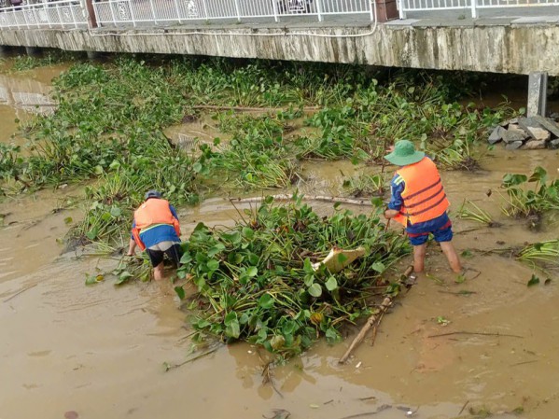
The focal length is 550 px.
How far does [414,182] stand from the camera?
174 inches

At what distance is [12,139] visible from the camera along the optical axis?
11.9m

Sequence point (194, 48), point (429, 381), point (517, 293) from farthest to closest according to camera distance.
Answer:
point (194, 48), point (517, 293), point (429, 381)

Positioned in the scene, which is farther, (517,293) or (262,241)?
(262,241)

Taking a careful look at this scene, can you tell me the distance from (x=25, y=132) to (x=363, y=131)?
25.7 ft

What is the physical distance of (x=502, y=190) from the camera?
6064mm

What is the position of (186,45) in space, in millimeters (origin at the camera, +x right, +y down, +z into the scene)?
(-2163, -3806, 12799)

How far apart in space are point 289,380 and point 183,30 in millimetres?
10432

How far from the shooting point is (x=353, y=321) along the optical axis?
436cm

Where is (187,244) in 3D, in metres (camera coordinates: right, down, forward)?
(-0.88, 0.34, 5.27)

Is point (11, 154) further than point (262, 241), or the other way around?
point (11, 154)

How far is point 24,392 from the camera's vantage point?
4.36 metres

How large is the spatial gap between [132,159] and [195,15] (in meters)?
5.79

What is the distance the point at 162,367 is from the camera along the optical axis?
4345mm

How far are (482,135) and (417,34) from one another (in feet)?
5.61

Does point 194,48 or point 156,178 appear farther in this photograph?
point 194,48

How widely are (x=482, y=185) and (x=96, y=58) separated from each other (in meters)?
16.3

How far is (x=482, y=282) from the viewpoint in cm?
462

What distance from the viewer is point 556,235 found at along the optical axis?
5060mm

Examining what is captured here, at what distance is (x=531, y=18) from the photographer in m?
6.75

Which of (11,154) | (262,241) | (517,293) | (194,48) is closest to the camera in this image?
(517,293)

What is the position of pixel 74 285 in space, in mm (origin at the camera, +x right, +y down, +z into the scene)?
(-2161, 796, 5814)

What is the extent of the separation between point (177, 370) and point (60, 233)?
358cm
